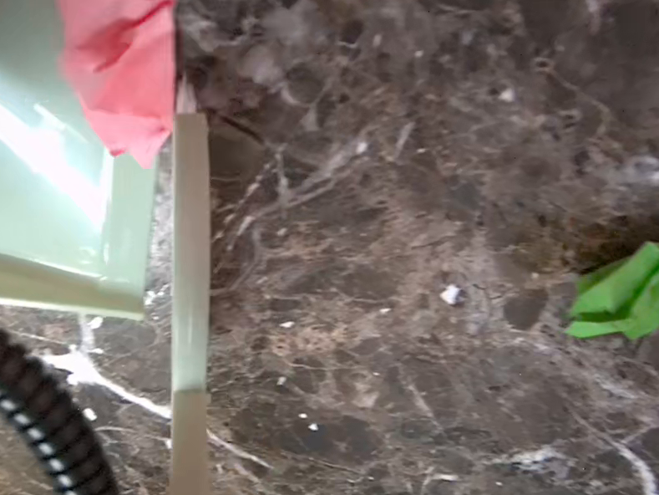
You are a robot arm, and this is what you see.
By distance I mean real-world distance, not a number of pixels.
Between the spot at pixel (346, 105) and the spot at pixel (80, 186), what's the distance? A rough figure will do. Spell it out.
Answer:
nine centimetres
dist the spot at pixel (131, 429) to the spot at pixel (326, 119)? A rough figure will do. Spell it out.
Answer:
fifteen centimetres
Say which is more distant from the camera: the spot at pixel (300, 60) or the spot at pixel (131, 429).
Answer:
the spot at pixel (131, 429)
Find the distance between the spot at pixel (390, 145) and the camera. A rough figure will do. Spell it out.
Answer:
twenty centimetres
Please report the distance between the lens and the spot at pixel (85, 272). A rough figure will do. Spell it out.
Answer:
twenty centimetres
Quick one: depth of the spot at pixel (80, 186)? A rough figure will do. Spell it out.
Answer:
nineteen centimetres
